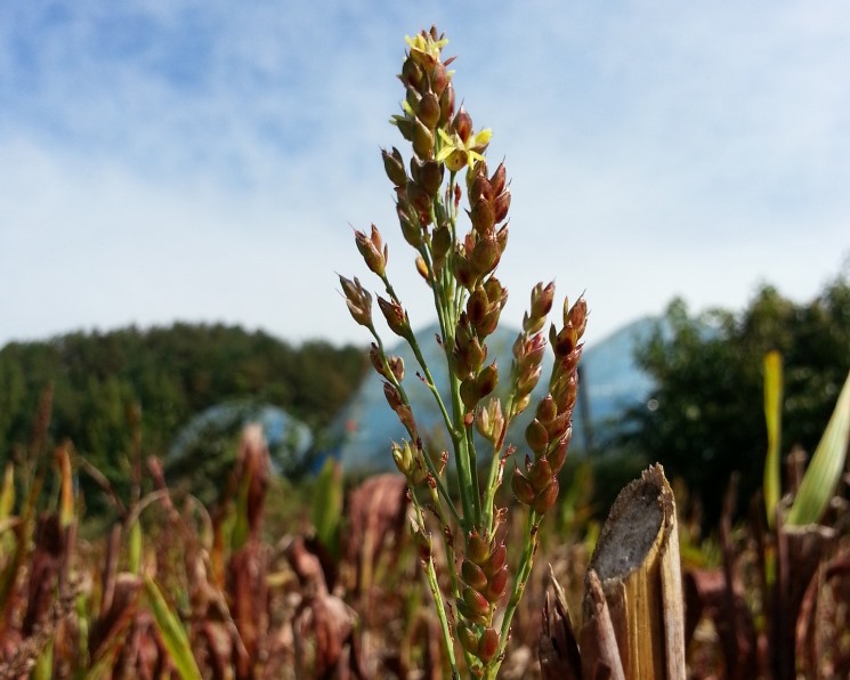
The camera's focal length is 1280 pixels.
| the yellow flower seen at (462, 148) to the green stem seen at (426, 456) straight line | 4.2 centimetres |
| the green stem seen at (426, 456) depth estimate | 17.0 centimetres |
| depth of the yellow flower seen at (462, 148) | 17.2 centimetres |
